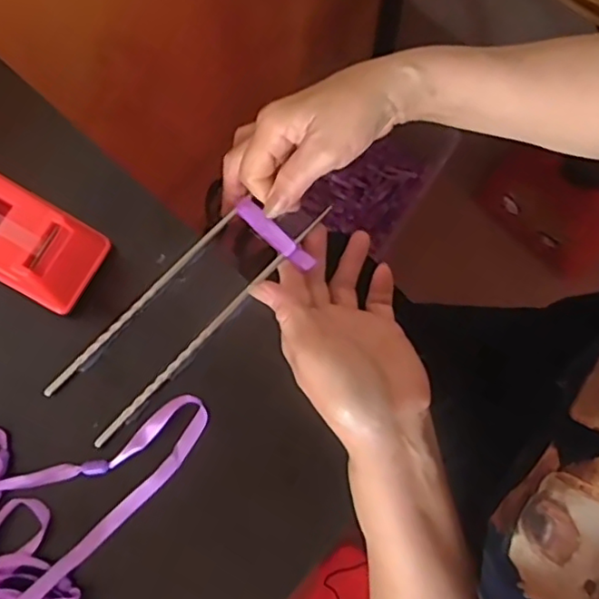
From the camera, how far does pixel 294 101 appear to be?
393 millimetres

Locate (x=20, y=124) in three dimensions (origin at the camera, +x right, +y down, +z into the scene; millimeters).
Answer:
(-213, -133, 470)

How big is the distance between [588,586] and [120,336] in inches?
12.06

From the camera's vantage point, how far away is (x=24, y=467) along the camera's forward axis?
0.40 metres

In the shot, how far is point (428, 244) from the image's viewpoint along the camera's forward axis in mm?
1190

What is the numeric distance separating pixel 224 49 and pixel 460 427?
2.173ft

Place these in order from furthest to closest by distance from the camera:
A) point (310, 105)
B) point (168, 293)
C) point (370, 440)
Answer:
point (168, 293) → point (310, 105) → point (370, 440)

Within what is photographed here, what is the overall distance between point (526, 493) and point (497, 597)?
0.195ft

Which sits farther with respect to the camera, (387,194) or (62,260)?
(387,194)

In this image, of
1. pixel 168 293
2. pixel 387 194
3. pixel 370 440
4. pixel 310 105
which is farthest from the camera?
pixel 387 194

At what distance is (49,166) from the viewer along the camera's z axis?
46.2cm

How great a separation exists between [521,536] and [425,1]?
4.462 ft

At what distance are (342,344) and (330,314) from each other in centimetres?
4.3

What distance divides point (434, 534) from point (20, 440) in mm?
272

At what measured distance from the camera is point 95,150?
0.46 m

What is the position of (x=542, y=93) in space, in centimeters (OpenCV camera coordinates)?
(15.3, -13.0, 38.8)

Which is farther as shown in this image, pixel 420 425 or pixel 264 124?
pixel 264 124

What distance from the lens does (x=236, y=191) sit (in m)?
0.45

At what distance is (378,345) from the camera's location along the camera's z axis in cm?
38.4

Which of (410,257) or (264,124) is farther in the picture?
(410,257)

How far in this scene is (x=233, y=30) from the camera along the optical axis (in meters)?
0.91

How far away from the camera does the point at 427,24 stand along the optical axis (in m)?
1.36

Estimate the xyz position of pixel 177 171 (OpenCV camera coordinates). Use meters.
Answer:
(-0.189, -0.198, 0.955)
